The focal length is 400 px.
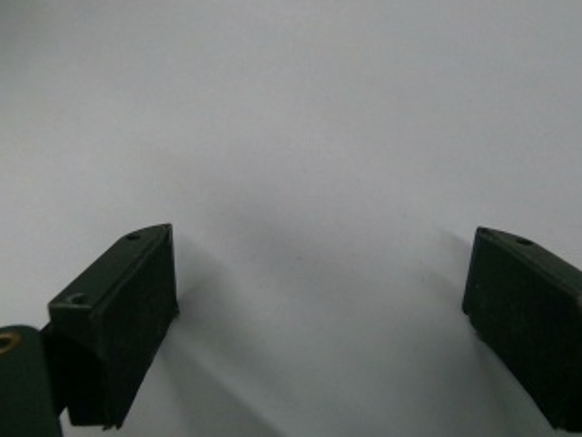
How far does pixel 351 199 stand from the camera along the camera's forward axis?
4.20 inches

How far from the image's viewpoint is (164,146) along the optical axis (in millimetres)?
118

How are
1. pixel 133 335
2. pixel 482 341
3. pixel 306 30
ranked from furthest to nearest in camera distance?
pixel 306 30, pixel 482 341, pixel 133 335

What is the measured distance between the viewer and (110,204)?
0.104 metres

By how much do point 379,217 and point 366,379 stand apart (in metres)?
0.040

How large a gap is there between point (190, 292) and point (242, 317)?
14 mm

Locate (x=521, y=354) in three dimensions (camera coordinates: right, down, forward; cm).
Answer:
(4.2, 2.5, 7.3)

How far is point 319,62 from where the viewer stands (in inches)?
5.69

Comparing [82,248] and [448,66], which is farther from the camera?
[448,66]

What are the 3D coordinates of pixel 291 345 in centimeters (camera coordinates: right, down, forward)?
(0.0, 2.8, 8.8)

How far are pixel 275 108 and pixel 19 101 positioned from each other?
86mm

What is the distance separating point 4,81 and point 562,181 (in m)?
0.182

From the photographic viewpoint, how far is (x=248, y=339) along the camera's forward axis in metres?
0.088

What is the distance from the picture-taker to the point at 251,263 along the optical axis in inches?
3.82

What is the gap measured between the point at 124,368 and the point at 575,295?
7.3 cm

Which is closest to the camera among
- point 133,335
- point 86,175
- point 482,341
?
point 133,335

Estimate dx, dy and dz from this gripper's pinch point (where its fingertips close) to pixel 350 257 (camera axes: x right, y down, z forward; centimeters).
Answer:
(0.9, 0.3, -1.4)

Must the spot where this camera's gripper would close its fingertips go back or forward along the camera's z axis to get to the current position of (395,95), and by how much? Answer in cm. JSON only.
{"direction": "forward", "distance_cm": 2.1}

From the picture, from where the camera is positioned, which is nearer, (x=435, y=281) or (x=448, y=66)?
(x=435, y=281)

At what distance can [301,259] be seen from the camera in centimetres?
9.8

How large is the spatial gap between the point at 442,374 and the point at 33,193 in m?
0.112

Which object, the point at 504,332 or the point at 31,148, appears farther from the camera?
the point at 31,148

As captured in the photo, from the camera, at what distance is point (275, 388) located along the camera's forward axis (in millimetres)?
83

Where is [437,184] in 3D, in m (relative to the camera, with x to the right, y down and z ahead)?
(0.040, -0.009, 0.110)

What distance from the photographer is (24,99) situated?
130 mm

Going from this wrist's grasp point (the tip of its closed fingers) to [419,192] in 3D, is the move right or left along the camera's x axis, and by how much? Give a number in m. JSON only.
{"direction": "right", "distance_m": 0.029}

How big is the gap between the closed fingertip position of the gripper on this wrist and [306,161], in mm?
23
